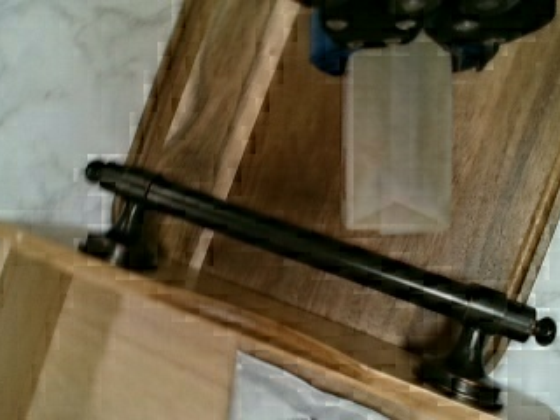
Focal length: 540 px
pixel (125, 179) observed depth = 35.7cm.
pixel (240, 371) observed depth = 38.3cm.
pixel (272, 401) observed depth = 37.1cm.
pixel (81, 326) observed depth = 42.9cm.
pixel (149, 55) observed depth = 45.7cm.
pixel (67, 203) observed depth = 46.6cm.
